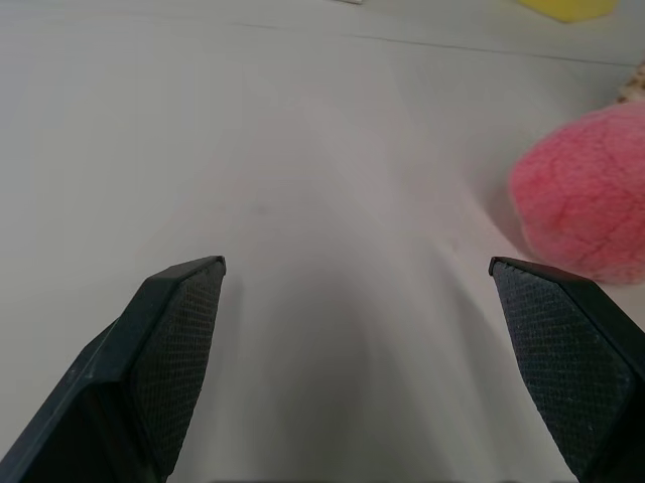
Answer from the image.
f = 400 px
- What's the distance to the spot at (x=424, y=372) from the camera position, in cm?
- 12.2 centimeters
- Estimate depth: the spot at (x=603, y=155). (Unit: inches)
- 5.2 inches
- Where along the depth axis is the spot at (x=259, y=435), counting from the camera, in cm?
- 9.8 centimeters
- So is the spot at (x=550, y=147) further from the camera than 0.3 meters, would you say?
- no
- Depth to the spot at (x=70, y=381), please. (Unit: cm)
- 5.7 centimeters
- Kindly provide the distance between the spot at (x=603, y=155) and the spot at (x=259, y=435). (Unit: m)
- 0.138 meters
